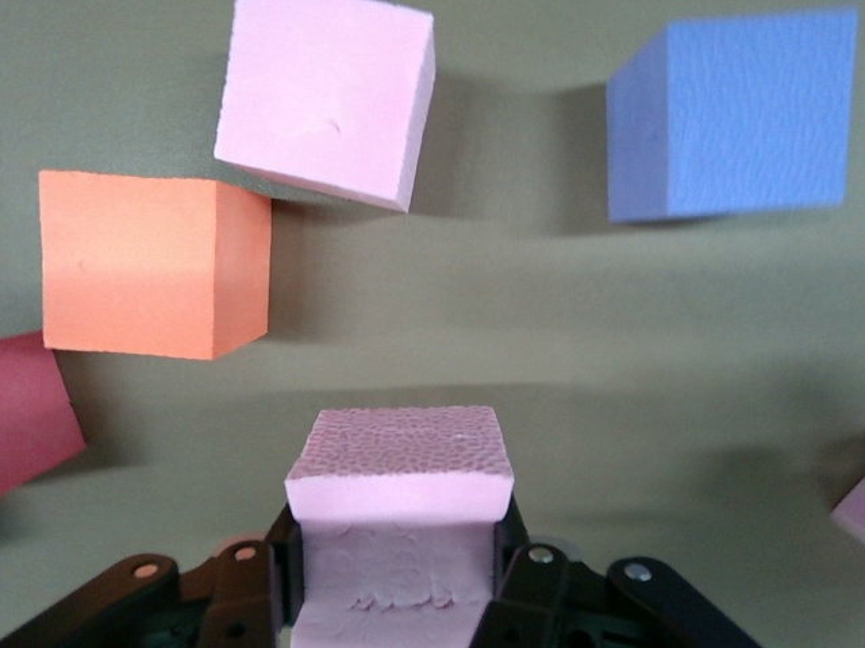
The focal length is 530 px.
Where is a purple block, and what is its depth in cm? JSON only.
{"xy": [730, 116], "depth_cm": 17.1}
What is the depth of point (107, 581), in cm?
10.4
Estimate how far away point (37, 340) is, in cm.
23.6
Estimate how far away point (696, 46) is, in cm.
16.7
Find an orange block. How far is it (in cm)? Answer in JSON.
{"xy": [153, 263], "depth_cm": 17.8}
